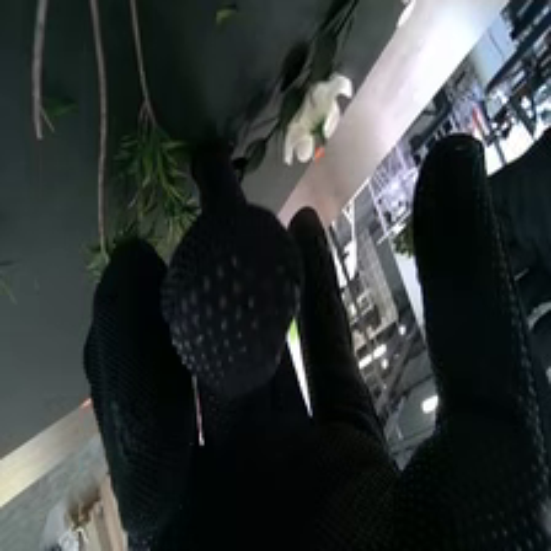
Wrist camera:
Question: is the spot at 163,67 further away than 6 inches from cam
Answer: no

